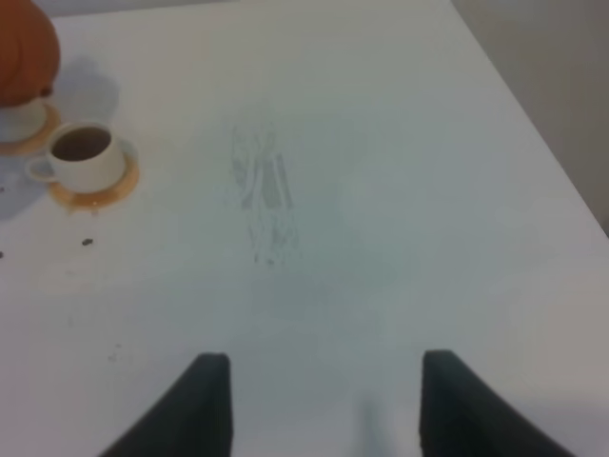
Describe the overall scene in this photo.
A pale, mostly empty tabletop fills the view, with the dark tips of a gripper at the bottom edge. At the upper left, a small white cup sits on a round tan coaster, next to a rounded reddish-brown object and another pale item on a similar coaster. A darker area lies beyond the table's edge at the upper right.

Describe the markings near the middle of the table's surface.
There are faint grey, streaky scuff-like marks running roughly up and down the pale surface.

The point at pixel (84, 153) is how far from the camera? A rough figure will do. Tell me briefly.
Around 48 centimeters.

Work out how far the point at (600, 373) is from the camera's viewpoint. A rough figure will do. Tell me briefly.
I'd estimate 38 centimeters.

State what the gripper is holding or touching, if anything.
Nothing; it's empty.

Give the depth of the point at pixel (24, 52) relative to the camera. A rough figure will do. Tell me briefly.
Around 40 centimeters.

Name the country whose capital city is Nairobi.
Nairobi is the capital of Kenya.

I need the actual distance from the point at pixel (24, 52) to the point at pixel (84, 153), not the on-screen one. A rough figure will do. Tell me briefly.
Roughly 10 centimeters in a straight line.

